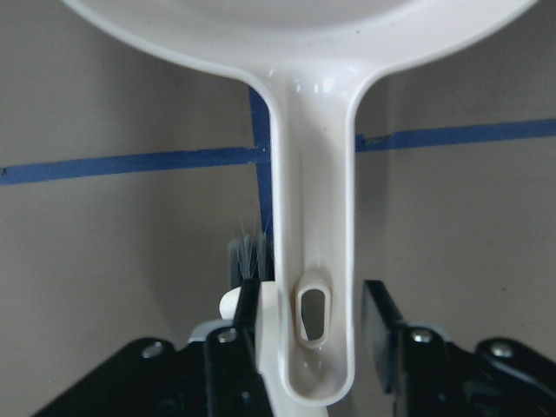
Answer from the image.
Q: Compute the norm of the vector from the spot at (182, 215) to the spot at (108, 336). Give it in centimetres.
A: 9.6 cm
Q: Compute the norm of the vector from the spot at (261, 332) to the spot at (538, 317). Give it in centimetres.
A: 21.9 cm
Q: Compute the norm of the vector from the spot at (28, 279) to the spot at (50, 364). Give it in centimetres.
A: 6.2 cm
